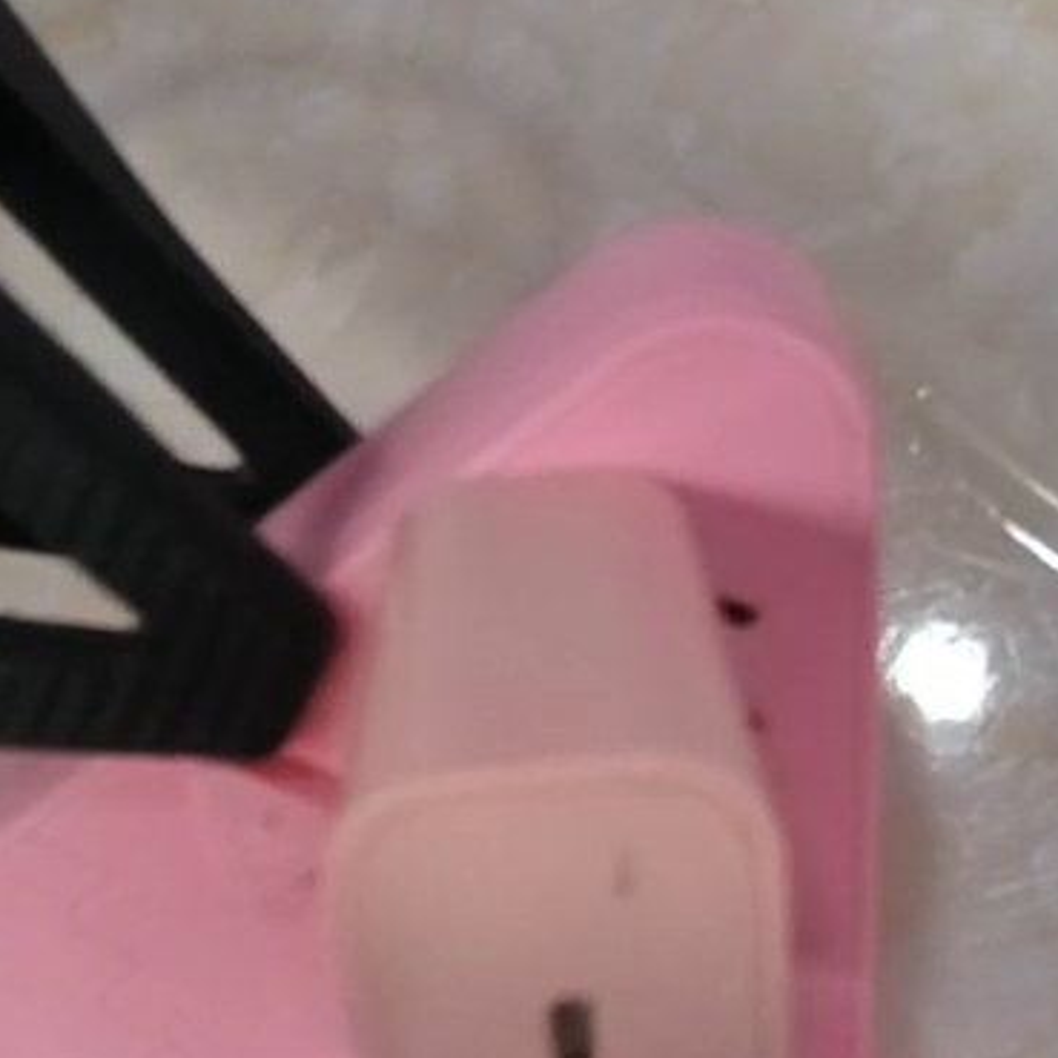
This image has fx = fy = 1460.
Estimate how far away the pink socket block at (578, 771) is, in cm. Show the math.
True span ≈ 2.4 cm
Edges: (351, 771), (758, 771)
Apparent span = 758 − 351 = 407 px
Distance = focal length × true span ÷ apparent span = 1460 × 2.4 ÷ 407 = 8.6 cm
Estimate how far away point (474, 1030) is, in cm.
8.5
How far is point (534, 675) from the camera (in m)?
0.09
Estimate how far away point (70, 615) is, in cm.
27.7
